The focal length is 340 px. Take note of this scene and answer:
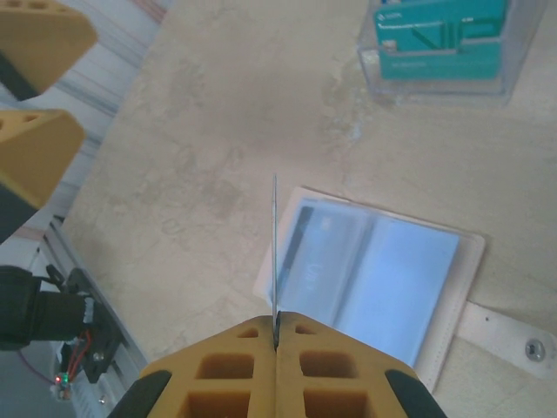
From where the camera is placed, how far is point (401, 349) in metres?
0.22

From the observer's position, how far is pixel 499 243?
8.22 inches

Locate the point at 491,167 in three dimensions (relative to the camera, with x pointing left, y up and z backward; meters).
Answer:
(-0.142, 0.026, -0.225)

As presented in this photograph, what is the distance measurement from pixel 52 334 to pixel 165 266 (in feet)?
0.58

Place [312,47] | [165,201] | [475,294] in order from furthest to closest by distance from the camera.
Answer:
[165,201] → [312,47] → [475,294]

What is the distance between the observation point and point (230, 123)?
1.382 feet

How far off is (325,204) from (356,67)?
0.456ft

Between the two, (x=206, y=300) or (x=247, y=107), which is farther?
(x=247, y=107)

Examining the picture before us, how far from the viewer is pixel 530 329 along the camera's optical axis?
18.0cm

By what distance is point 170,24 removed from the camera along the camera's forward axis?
64.1 cm

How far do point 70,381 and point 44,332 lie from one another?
0.08 metres

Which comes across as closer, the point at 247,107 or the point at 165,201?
the point at 247,107

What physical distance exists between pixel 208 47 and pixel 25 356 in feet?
1.94

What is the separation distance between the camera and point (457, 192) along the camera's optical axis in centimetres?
23.3

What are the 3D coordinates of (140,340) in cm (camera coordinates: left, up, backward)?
(15.9, -15.7, -39.9)

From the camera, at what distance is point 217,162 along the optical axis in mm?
413

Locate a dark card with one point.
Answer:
(312, 252)

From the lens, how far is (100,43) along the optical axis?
0.67m
